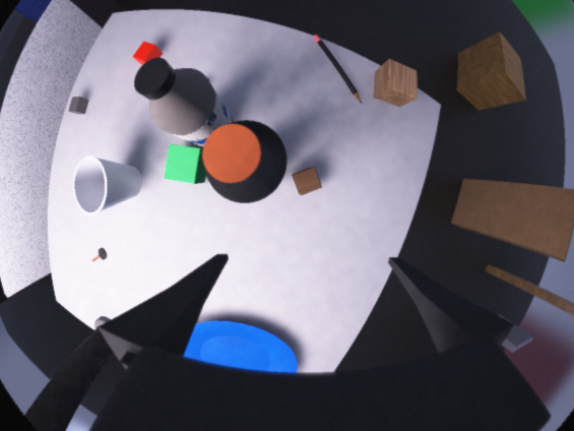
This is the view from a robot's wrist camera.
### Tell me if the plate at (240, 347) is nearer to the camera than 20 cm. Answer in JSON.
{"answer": false}

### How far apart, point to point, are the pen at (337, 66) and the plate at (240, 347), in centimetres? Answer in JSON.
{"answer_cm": 51.3}

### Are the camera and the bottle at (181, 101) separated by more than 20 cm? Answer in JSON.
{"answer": false}

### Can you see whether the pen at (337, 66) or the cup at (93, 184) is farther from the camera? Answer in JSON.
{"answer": "pen"}

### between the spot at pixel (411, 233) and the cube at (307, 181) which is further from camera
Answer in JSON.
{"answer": "spot at pixel (411, 233)"}

